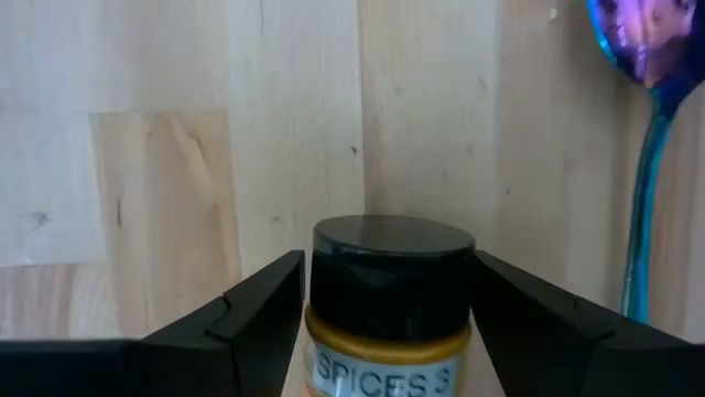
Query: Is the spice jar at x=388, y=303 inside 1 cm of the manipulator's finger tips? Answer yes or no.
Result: no
